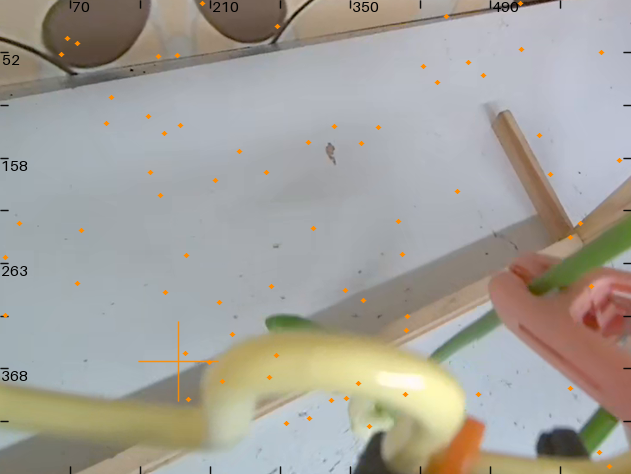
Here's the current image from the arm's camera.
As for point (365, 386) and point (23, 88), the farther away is point (23, 88).
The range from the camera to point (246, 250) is 18.7 in.
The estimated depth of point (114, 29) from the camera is 19.5 in.
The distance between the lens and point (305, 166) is 19.8 in.
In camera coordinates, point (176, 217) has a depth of 18.9 in.
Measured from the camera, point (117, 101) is 20.0 in away.
